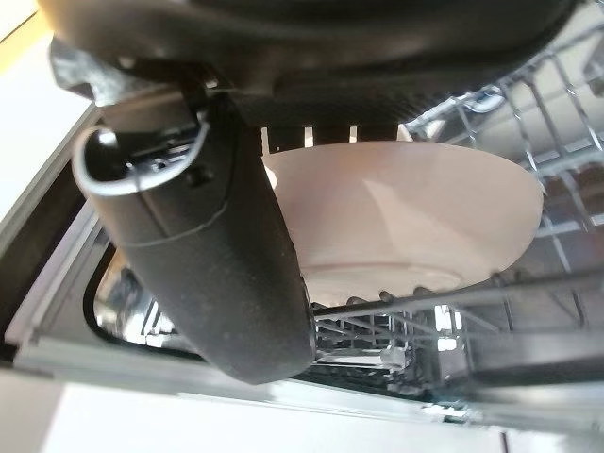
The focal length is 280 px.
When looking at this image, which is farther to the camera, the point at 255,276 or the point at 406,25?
the point at 255,276

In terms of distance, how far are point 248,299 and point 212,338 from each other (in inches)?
0.77

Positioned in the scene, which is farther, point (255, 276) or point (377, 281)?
point (377, 281)

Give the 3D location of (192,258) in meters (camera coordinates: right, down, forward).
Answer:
(-0.024, 0.005, 0.062)

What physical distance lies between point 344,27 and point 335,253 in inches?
2.79

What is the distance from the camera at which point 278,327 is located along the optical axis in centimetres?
8.3

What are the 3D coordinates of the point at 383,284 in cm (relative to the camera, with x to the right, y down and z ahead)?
(3.5, 2.1, 12.2)

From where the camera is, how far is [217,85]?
0.05 metres

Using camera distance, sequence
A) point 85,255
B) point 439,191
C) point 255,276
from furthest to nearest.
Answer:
point 85,255 > point 439,191 > point 255,276

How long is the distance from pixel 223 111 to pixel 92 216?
185 millimetres

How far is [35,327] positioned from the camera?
0.515 feet

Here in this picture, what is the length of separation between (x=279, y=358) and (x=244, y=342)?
14 mm

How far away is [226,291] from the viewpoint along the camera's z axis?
71 mm

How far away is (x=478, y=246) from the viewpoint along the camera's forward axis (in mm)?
113

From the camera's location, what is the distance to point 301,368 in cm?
9.9

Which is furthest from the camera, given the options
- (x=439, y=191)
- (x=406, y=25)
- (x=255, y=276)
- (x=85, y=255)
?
(x=85, y=255)

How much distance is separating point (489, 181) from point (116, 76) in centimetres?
10.7

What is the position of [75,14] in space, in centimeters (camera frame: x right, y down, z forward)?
(-3.3, -3.2, 4.1)

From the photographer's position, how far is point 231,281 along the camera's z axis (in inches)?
2.69

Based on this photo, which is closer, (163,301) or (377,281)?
(163,301)

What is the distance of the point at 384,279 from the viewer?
11.9 centimetres

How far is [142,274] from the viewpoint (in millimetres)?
66
